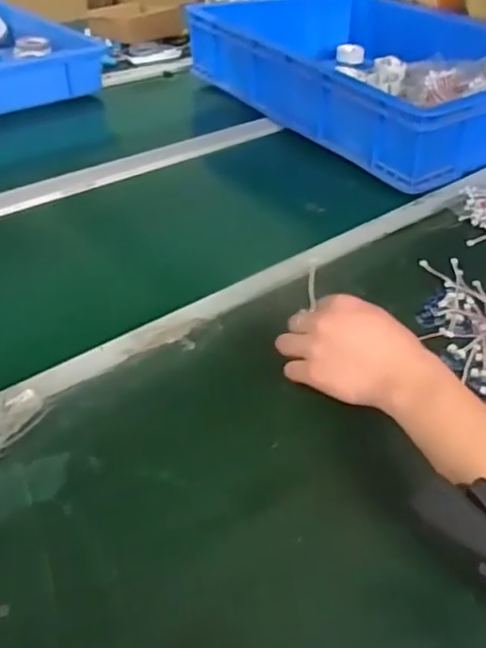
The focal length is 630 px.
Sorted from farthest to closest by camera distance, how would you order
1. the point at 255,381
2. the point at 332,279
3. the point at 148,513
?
the point at 332,279
the point at 255,381
the point at 148,513

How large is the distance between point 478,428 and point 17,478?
0.32m

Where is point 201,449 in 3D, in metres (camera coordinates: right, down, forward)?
(-0.031, 0.096, 0.493)

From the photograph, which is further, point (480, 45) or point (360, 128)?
point (480, 45)

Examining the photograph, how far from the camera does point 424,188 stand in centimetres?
82.8

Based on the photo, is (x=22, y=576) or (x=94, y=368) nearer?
(x=22, y=576)

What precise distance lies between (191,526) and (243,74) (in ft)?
2.75

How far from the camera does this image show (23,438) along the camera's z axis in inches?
19.19

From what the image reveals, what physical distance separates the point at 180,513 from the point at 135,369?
0.459 ft

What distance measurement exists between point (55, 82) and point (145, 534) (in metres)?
0.83

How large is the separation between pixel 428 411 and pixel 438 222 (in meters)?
0.41

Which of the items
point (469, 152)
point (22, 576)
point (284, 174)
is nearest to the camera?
point (22, 576)

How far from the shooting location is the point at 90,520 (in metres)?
0.44

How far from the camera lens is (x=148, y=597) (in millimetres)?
412

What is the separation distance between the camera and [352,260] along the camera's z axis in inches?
26.99

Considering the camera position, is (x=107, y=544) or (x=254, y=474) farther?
(x=254, y=474)

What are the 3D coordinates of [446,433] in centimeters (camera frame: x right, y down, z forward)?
(13.4, 7.2, 41.2)

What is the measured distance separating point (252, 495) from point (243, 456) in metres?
0.03

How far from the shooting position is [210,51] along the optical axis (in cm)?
110.2

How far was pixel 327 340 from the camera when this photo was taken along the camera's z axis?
49.7cm

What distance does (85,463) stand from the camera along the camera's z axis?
47.8cm

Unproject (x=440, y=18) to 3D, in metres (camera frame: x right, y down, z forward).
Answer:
(0.378, -0.583, 1.179)

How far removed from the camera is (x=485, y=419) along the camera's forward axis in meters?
0.41
